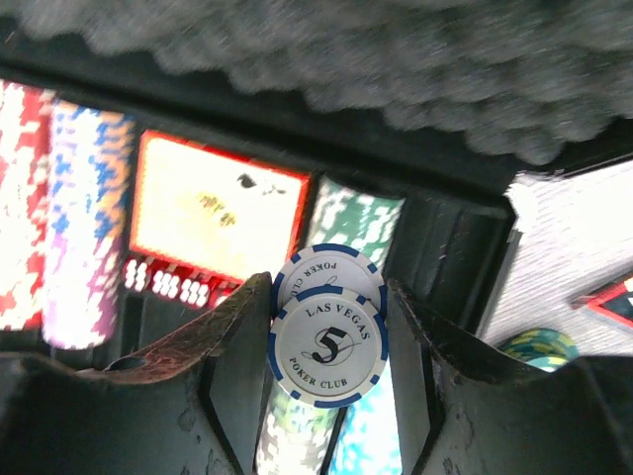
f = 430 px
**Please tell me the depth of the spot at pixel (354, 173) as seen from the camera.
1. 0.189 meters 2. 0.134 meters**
1

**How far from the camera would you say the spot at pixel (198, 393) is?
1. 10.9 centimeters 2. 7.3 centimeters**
2

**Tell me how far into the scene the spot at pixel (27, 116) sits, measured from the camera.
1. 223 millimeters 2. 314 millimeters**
1

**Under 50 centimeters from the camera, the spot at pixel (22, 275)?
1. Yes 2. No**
1

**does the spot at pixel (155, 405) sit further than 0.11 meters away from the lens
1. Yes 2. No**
2

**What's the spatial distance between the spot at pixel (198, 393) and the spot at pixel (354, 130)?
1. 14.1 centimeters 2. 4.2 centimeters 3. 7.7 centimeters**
1

